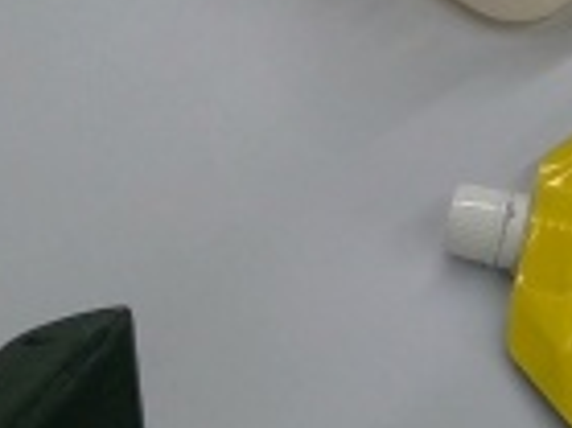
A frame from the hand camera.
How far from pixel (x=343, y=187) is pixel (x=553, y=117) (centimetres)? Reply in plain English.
Measured in 3D, the distance from pixel (x=553, y=117) to pixel (x=343, y=187) is 7.2 centimetres.
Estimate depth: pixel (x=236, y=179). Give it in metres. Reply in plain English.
Pixel (x=236, y=179) is at a depth of 0.277 metres.
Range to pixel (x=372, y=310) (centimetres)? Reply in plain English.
Pixel (x=372, y=310) sits 23.7 centimetres from the camera.
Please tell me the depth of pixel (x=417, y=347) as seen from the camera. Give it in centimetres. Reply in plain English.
From the viewpoint of this photo, pixel (x=417, y=347) is 22.7 centimetres away.
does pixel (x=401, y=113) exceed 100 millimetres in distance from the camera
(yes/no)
Yes
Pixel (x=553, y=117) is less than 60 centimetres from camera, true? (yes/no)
Yes
